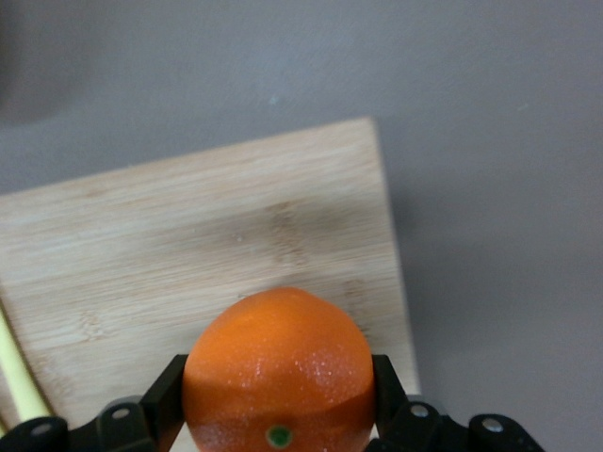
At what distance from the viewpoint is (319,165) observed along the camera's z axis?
0.627 ft

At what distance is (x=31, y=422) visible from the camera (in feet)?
0.331

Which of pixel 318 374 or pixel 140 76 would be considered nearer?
pixel 318 374

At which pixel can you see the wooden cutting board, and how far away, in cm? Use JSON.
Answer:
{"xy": [188, 255], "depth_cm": 20.1}

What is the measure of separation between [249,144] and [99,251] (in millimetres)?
102

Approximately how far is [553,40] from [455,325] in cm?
16.5

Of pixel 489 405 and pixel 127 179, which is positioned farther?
pixel 489 405

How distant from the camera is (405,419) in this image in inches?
4.12

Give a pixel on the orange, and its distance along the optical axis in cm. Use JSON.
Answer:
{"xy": [279, 372], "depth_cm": 12.0}

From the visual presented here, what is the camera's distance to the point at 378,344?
0.213 meters

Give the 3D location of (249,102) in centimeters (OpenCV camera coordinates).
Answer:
(-3.0, -6.9, 19.6)

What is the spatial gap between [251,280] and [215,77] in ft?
0.365

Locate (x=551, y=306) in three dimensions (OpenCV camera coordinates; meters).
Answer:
(0.150, 0.046, 0.220)

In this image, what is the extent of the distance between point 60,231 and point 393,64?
0.659 feet

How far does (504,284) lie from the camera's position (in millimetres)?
217

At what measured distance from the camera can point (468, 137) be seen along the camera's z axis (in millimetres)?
199

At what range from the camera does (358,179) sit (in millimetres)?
193

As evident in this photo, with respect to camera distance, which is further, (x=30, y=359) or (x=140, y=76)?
(x=30, y=359)

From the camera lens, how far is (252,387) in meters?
0.119
